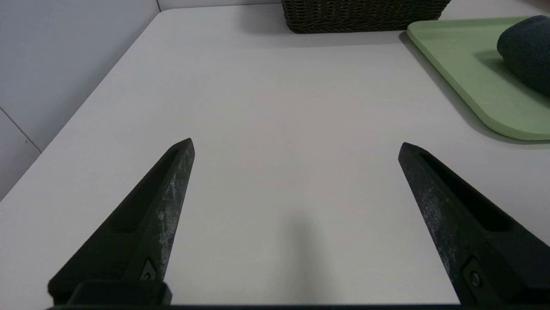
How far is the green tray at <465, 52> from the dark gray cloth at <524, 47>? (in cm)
7.1
